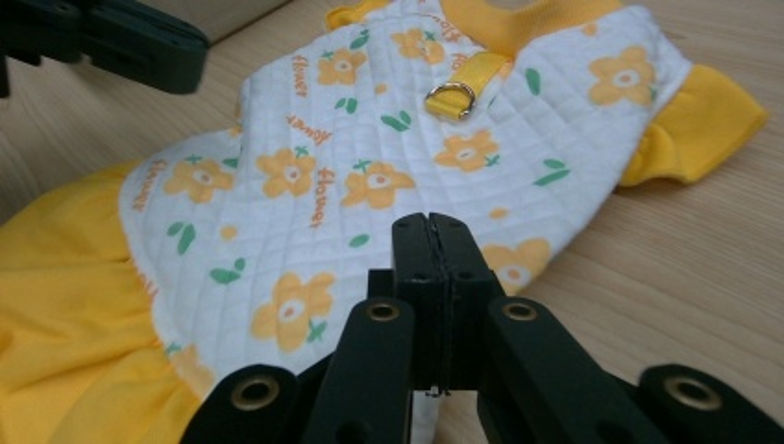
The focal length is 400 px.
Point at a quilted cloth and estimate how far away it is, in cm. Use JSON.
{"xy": [263, 208], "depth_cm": 17.6}
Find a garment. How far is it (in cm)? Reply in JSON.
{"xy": [237, 245], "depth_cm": 16.3}
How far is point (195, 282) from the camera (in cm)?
15.3
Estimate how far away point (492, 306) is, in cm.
7.3
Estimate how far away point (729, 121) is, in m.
0.159
